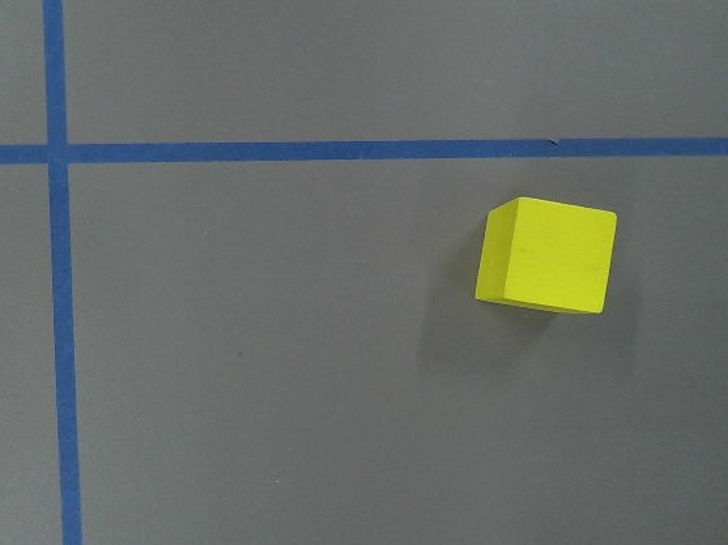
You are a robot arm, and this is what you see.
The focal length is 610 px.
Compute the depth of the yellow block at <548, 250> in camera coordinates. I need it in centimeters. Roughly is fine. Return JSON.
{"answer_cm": 29}
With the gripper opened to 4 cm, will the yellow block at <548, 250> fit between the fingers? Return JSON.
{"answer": false}
